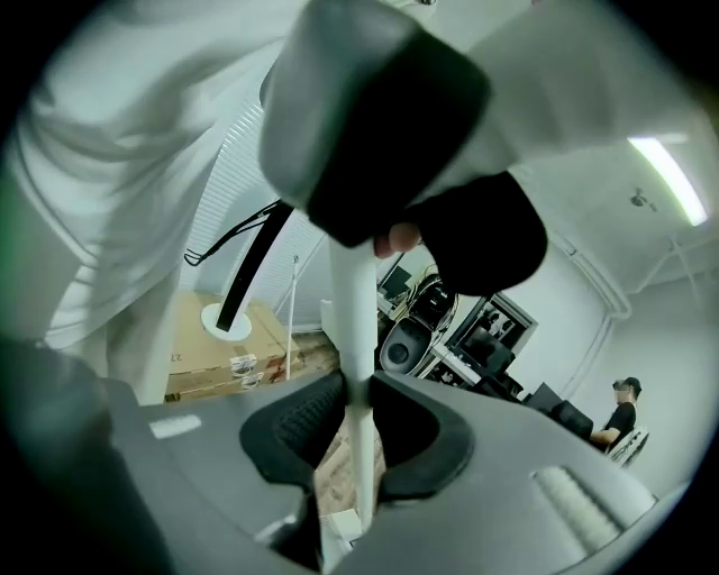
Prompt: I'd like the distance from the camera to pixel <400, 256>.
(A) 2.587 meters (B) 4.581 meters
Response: (A) 2.587 meters

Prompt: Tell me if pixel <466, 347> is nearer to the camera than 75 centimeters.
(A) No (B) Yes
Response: (A) No

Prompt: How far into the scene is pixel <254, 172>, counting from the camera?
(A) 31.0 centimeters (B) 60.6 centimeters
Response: (B) 60.6 centimeters

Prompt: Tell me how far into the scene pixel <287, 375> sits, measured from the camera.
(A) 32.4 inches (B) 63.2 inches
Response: (A) 32.4 inches

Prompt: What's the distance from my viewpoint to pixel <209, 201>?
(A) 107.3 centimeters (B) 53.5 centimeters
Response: (B) 53.5 centimeters

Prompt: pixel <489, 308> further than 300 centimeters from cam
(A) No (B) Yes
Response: (A) No

